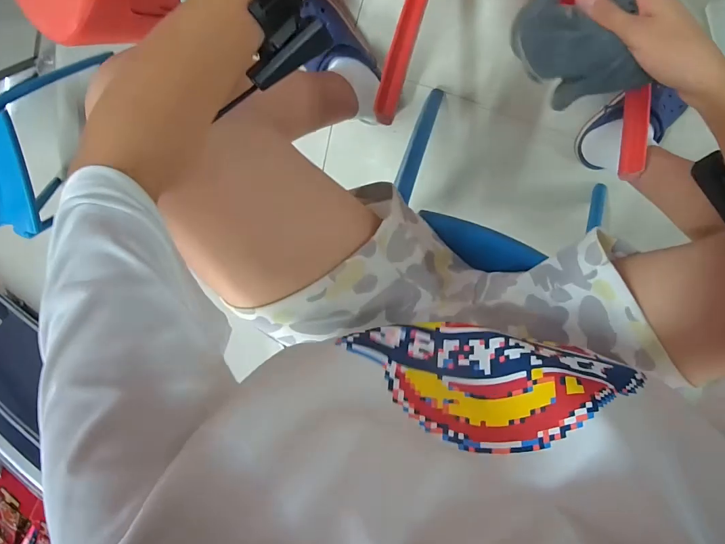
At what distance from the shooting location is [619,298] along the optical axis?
362mm

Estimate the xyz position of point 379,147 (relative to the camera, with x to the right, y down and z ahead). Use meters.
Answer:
(0.029, -0.237, 0.775)

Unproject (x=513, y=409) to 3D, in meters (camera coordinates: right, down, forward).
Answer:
(0.105, 0.102, 0.275)

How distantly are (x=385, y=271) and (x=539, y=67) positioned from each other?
24.6cm

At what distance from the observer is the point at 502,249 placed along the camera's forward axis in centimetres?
49.9

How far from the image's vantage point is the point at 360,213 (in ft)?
1.384

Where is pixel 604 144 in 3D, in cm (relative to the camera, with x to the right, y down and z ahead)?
(43.4, -22.8, 63.4)

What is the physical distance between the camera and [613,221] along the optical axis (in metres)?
0.755

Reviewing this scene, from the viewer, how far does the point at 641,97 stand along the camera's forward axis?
0.437 m

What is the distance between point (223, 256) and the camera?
35.2cm

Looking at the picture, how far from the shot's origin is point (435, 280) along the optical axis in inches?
18.06

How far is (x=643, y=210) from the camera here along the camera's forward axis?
679mm

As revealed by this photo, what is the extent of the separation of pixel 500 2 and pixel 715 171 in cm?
52.0

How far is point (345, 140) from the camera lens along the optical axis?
793 mm
